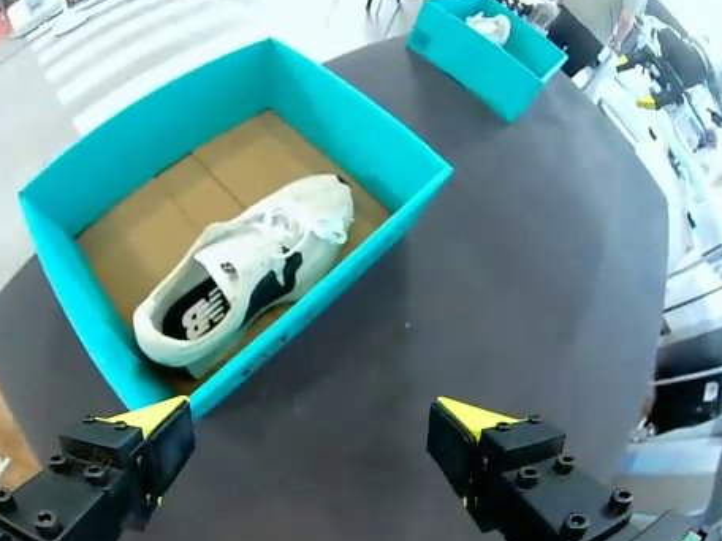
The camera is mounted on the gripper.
Please tell me the depth of point (594, 190) as seen from the camera.
Answer:
About 0.663m.
Of point (105, 158) and point (485, 378), which one is farther from the camera?
Answer:
Point (485, 378).
hey which is further back, point (162, 29) or point (222, 427)
Answer:
Point (162, 29).
